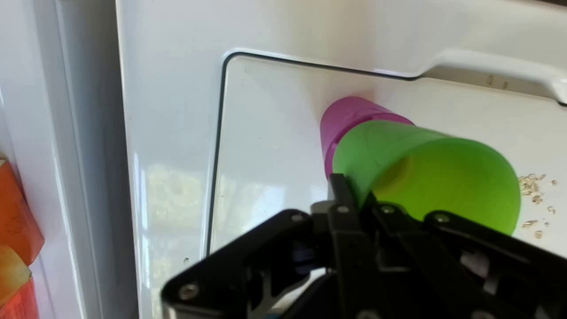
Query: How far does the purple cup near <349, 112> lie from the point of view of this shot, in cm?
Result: The depth is 25.0 cm.
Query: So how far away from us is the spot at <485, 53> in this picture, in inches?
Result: Looks like 11.7 in.
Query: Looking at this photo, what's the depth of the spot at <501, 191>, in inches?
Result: It's 6.0 in away.
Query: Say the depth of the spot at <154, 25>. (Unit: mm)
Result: About 262 mm from the camera.
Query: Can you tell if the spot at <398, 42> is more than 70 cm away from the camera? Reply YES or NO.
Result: NO.
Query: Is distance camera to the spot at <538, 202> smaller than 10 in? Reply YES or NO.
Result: NO.
